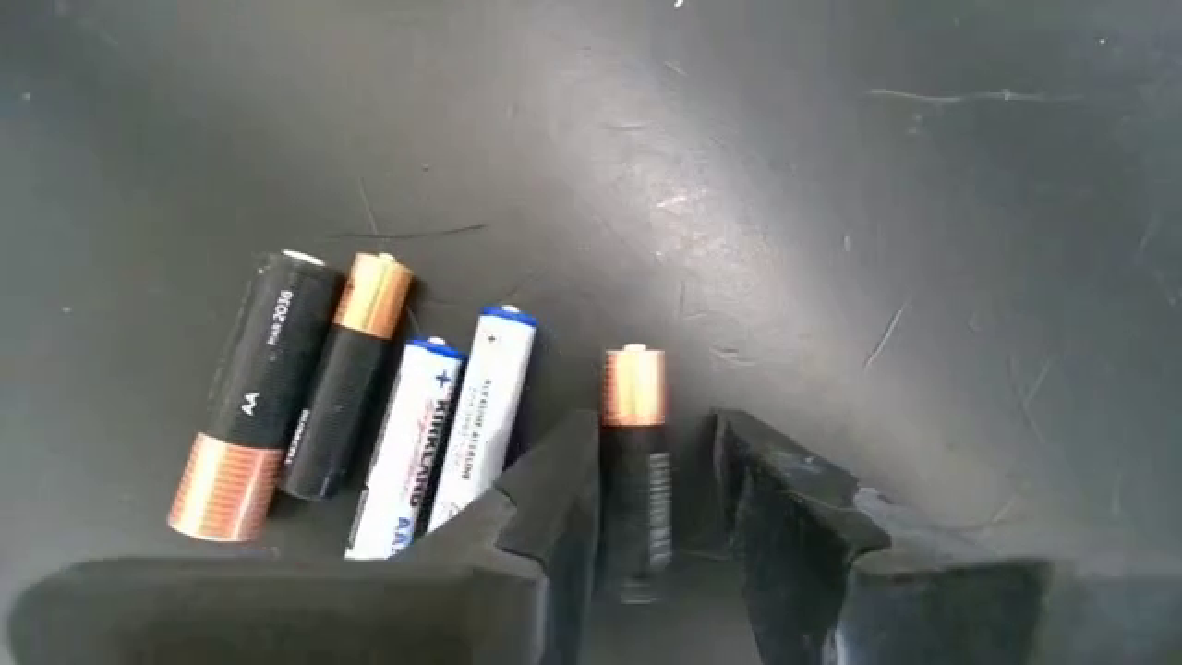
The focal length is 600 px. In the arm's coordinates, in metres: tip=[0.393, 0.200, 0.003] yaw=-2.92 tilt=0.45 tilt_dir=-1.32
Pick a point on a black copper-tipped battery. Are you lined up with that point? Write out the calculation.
Black copper-tipped battery: pixel (634, 453)
Going straight down, the gripper lands at: (655, 437)
Offset right in the image ≈ -0.004 m
Offset up in the image ≈ -0.002 m
Image right, in the arm's axes = (cos(yaw), sin(yaw)) = (cos(-2.92), sin(-2.92)) = (-0.976, -0.220)
Image up, in the arm's axes = (-sin(yaw), cos(yaw)) = (0.220, -0.976)
Move = offset right × image right + offset up × image up = -0.004 × (-0.976, -0.220) + (-0.002) × (0.220, -0.976) = (0.003, 0.003) m
Goal = tip + move = (0.393, 0.200) + (0.003, 0.003) = (0.396, 0.203) m
Distance to move = √(0.003² + 0.003²) = 0.004 m
Lined up (within 0.02 m)? 0.004 < 0.02, so yes
